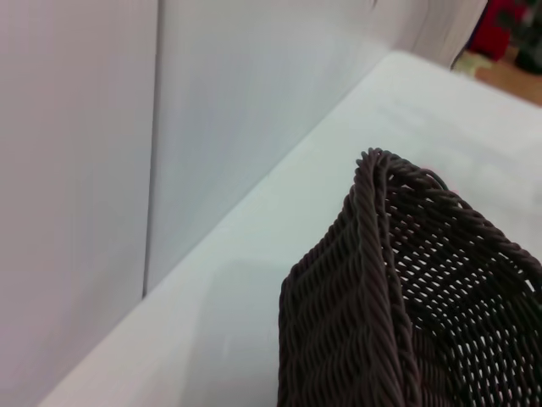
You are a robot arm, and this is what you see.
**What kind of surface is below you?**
A smooth white tabletop.

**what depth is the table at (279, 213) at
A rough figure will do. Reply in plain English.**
It's 50 centimeters away.

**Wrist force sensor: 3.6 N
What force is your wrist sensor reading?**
My wrist force sensor reads 3.6 N.

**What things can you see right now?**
A dark woven basket, a white surface, pale panels, and blurry red and green shapes in the background.

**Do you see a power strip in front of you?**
No, there isn't one.

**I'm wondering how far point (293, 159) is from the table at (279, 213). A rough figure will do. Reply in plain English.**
Around 9 centimeters, point to point.

